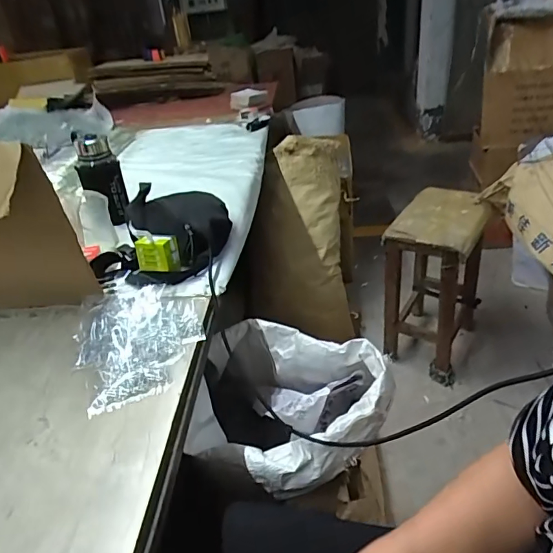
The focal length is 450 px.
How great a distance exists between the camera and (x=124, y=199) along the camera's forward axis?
0.951 m

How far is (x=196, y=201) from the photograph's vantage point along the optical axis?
0.865 metres

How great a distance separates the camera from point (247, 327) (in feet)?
2.572

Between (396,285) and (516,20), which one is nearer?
(396,285)

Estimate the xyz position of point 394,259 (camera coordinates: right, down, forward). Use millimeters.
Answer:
(356, -52, 1371)

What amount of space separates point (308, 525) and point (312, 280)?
3.765ft

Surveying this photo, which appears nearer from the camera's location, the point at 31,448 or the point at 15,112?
the point at 31,448

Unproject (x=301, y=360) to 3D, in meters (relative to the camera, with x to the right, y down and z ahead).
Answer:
(0.040, 0.136, 0.734)

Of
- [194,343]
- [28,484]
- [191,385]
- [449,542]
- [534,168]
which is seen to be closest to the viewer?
[449,542]

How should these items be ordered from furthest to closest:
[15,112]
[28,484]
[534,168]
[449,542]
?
1. [15,112]
2. [534,168]
3. [28,484]
4. [449,542]

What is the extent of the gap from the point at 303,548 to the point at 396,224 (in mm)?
1033

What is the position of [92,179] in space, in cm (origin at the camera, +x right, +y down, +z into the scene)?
(-37.3, -19.6, 92.1)

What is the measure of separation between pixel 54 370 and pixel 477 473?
0.496 metres

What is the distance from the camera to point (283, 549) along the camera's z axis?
0.503 m

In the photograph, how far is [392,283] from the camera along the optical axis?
141.4cm

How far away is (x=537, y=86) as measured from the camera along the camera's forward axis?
192.8 cm

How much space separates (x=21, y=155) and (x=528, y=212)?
1163 millimetres

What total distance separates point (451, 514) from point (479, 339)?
1.492 meters

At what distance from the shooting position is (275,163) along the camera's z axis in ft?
5.345

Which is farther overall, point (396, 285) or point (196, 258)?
point (396, 285)

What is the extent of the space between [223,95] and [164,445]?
2412mm

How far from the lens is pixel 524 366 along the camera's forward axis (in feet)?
5.136

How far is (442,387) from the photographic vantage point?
150.1cm
